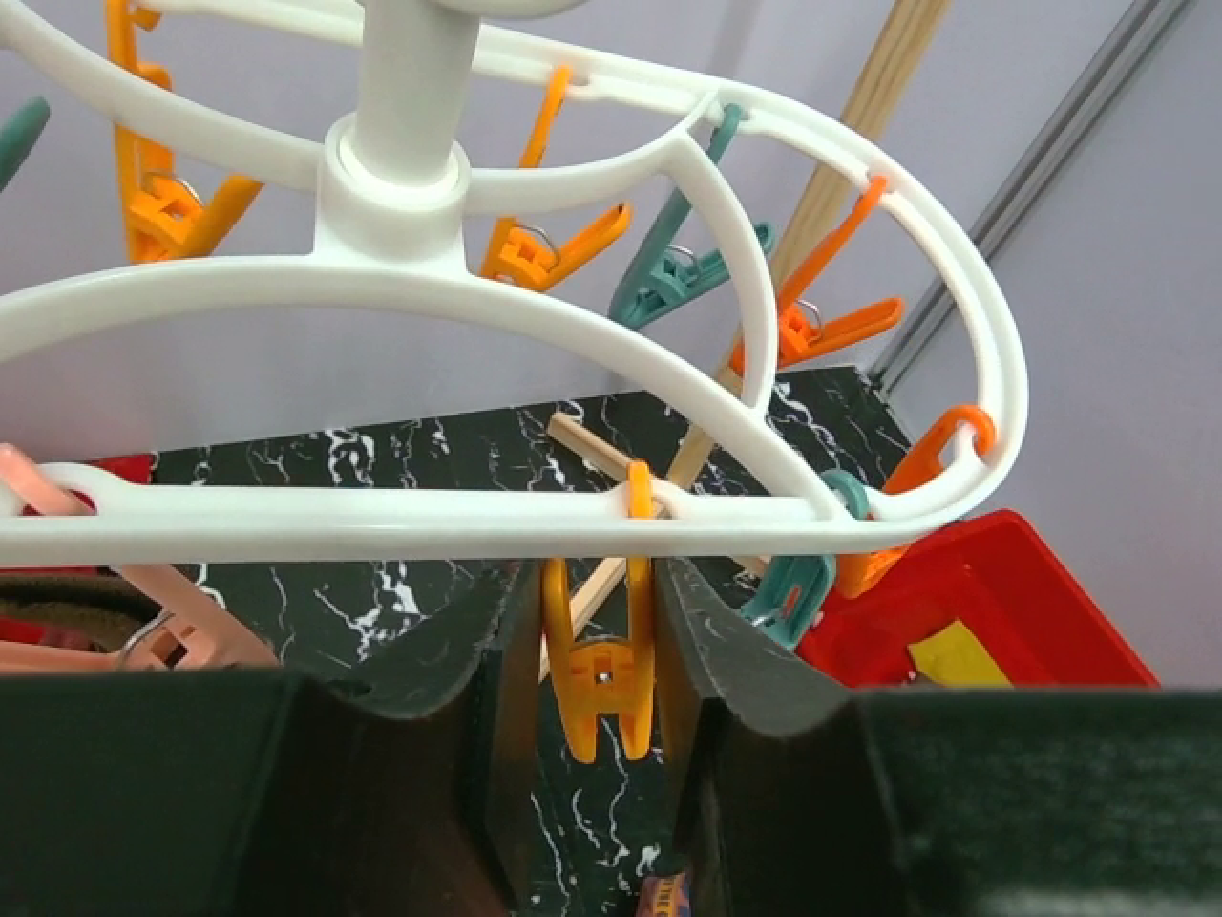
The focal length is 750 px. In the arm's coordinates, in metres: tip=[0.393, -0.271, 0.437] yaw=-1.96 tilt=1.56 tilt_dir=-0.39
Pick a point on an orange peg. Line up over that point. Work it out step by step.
Orange peg: pixel (598, 673)
Where the gripper would land: (604, 561)
Error right in the picture ~ -0.001 m
Error up in the picture ~ -0.024 m
Picture right, in the arm's axes = (cos(yaw), sin(yaw)) = (cos(-1.96), sin(-1.96)) = (-0.379, -0.925)
Picture up, in the arm's axes = (-sin(yaw), cos(yaw)) = (0.925, -0.379)
Move = error right * picture right + error up * picture up = -0.001 * (-0.379, -0.925) + (-0.024) * (0.925, -0.379) = (-0.022, 0.010) m
New position = tip + move = (0.393, -0.271) + (-0.022, 0.010) = (0.371, -0.261) m
Distance to move = sqrt((-0.022)**2 + 0.010**2) = 0.024 m
Lined up to begin with (within 0.02 m)? 0.024 >= 0.02, so no
